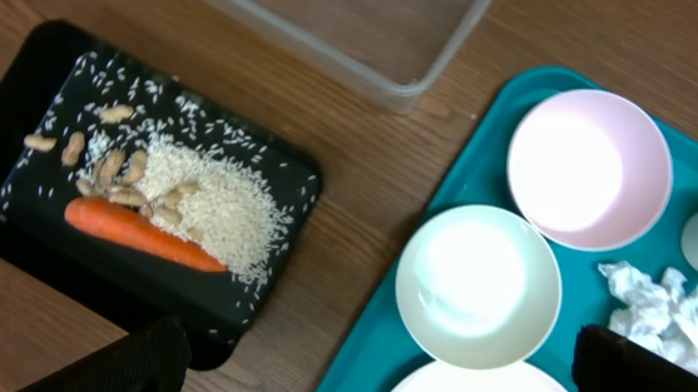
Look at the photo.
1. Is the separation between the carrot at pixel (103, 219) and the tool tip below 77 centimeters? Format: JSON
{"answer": true}
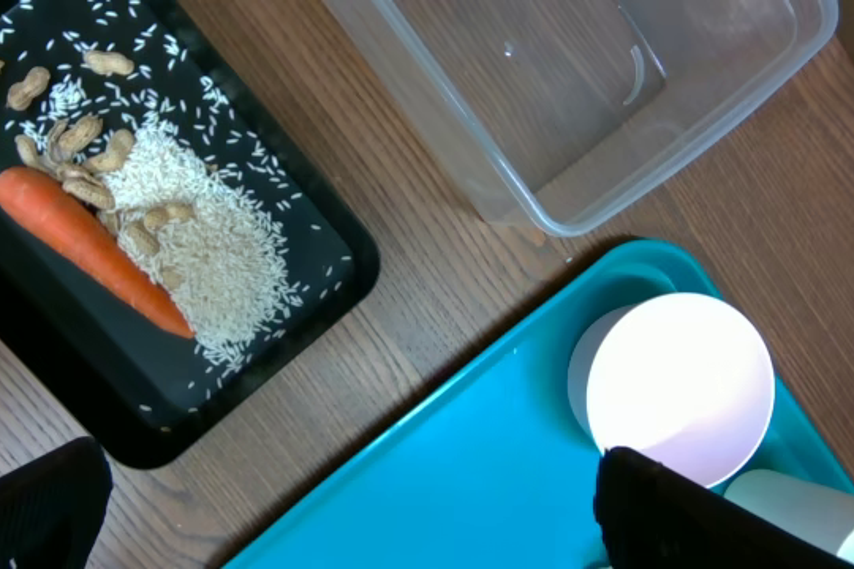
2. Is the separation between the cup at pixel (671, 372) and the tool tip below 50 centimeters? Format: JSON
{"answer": true}
